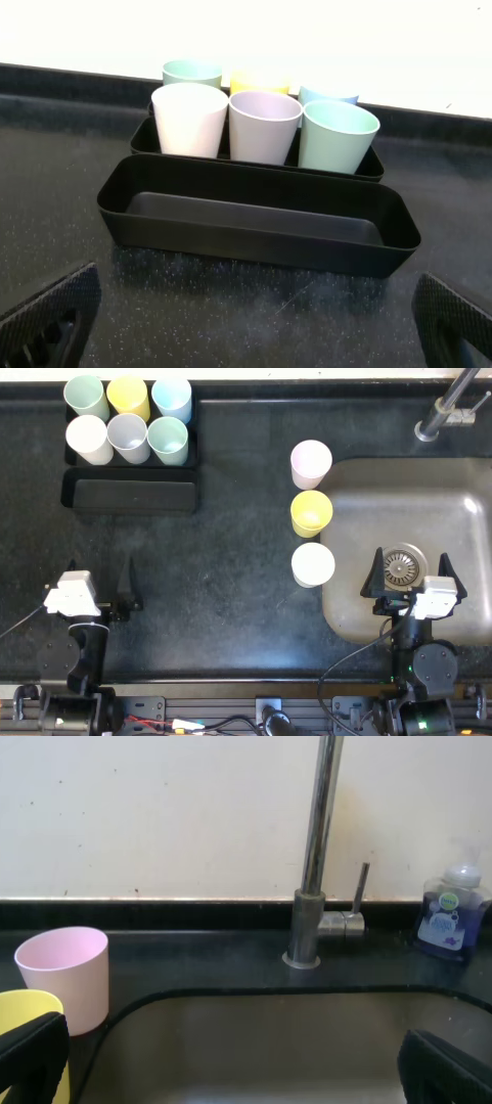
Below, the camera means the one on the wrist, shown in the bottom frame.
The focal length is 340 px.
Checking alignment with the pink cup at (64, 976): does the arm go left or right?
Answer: Left, that's it.
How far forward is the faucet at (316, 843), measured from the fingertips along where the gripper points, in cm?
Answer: Approximately 25.8 cm.
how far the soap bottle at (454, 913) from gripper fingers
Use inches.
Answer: About 15.1 in from the soap bottle at (454, 913).
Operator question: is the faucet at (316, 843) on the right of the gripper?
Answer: Yes.
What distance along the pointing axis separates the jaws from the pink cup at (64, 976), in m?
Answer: 0.115 m along the approach axis.
